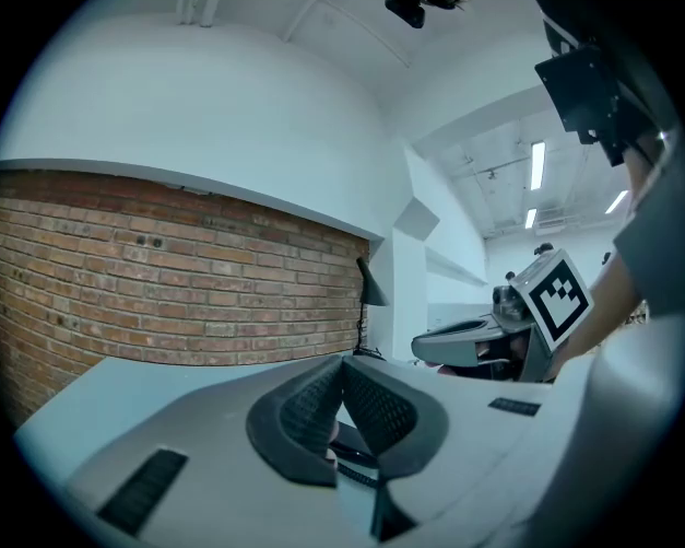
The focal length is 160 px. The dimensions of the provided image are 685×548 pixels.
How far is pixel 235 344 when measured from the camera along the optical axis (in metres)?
0.551

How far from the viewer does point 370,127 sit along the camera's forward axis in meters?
1.046

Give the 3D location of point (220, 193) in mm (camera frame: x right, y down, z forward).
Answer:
(-470, -308, 505)

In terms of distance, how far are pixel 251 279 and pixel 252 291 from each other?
0.049 m

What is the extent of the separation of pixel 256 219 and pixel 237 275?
252 millimetres

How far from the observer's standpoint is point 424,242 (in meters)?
1.171

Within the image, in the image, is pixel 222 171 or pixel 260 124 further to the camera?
pixel 260 124

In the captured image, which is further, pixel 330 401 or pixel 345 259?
pixel 345 259

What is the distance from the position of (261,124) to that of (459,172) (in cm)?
313.1

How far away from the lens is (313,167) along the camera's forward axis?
68.2cm

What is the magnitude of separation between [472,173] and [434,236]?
2.151m

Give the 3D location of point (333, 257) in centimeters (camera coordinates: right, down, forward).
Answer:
(-4.7, -8.9, 88.5)

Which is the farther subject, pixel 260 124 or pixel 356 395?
pixel 260 124

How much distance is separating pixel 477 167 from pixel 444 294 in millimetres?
2277

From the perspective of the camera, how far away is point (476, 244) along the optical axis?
126.16 inches

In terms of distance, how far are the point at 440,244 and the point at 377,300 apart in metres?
1.235

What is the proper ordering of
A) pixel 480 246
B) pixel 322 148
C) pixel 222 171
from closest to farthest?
pixel 222 171 → pixel 322 148 → pixel 480 246

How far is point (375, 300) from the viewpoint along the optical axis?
0.705 metres

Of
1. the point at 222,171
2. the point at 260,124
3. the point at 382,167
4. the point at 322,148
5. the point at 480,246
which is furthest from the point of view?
the point at 480,246

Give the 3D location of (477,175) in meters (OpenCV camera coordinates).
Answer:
(2.447, -1.752, 2.190)

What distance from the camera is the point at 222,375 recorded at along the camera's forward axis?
1.457 feet

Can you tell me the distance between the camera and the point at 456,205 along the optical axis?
236.4cm

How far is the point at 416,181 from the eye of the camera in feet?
2.892
